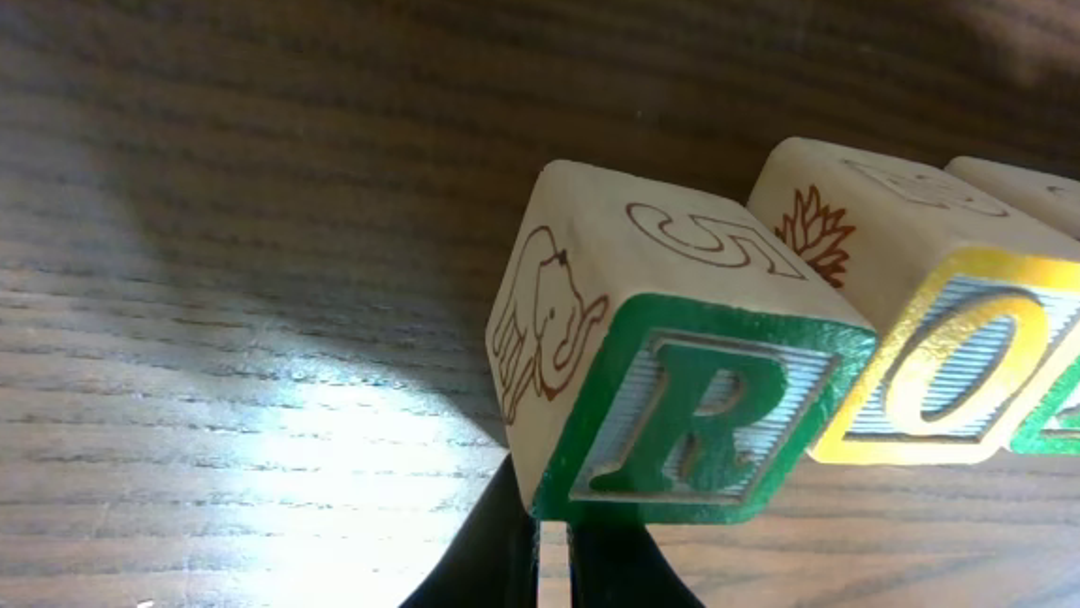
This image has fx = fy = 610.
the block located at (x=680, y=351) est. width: 4.2cm.
